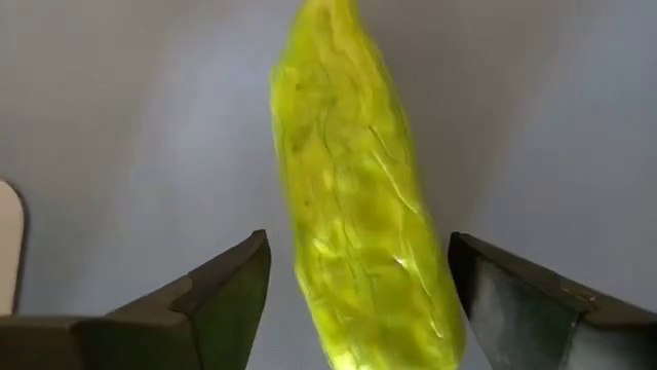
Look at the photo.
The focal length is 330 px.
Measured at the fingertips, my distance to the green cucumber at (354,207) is 2 centimeters.
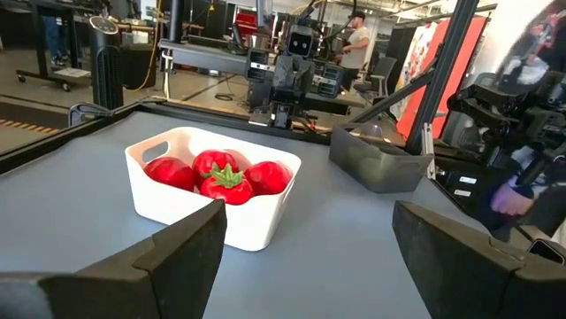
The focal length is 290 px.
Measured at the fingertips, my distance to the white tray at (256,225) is 21 centimeters.
